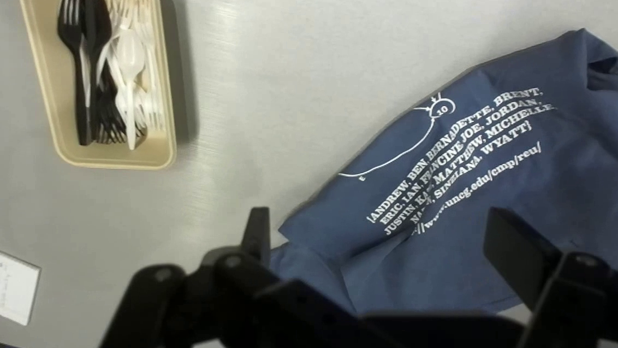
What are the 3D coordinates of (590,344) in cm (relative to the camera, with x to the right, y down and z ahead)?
(5.5, 3.3, 8.0)

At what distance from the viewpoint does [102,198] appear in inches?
22.48

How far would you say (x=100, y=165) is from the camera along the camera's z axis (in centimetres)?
49.8

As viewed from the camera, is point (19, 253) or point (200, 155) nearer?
point (200, 155)

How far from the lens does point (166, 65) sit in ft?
1.44

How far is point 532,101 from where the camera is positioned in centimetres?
43.3

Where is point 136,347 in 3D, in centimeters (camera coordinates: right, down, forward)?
(-3.6, 3.6, 8.3)

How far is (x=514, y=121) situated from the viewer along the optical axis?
0.46 m

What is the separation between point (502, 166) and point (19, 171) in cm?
65.2

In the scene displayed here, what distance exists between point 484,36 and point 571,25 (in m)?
0.09

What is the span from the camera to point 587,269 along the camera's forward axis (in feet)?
0.37

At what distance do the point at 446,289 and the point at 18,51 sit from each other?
0.62 m

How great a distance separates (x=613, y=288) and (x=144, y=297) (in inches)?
4.90

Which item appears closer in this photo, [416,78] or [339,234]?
[416,78]

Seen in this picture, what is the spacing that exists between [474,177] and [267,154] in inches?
10.11

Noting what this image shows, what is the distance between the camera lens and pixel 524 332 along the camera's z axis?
8.1cm

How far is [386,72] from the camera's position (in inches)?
18.26

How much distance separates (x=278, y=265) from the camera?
1.887 ft

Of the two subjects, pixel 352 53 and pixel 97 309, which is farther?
pixel 97 309

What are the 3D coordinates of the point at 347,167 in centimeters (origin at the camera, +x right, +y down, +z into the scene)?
(4.8, -0.8, 50.7)

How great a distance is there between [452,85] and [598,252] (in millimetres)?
264
